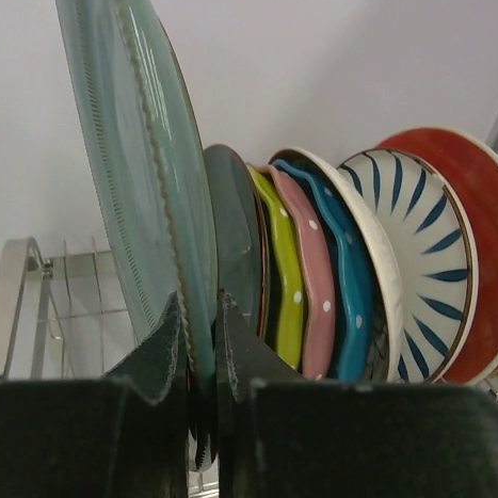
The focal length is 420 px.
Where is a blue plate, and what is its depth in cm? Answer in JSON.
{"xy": [352, 269], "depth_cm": 24.6}
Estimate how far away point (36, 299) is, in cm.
37.2
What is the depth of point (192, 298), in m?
0.098
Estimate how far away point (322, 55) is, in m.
0.383
